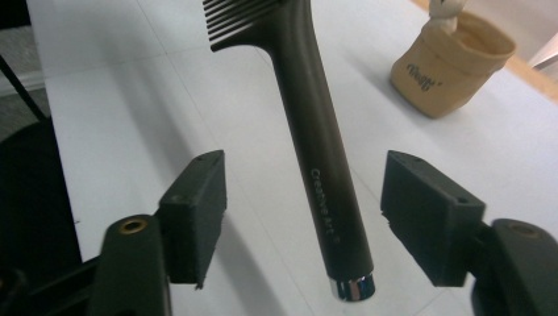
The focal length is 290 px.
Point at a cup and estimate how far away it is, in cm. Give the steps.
Pixel: (454, 63)
Endpoints: (421, 31), (478, 88)
Span in the image = √((478 - 421)² + (88 - 31)²) = 81 px
Actual span ≈ 7.4 cm
Distance = focal length · actual span / span in the image = 290 · 7.4 / 81 = 26.5 cm
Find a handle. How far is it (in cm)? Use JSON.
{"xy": [316, 132], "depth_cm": 8.1}
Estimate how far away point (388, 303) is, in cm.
18.5
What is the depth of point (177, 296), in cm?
17.0
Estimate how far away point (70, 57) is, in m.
0.27
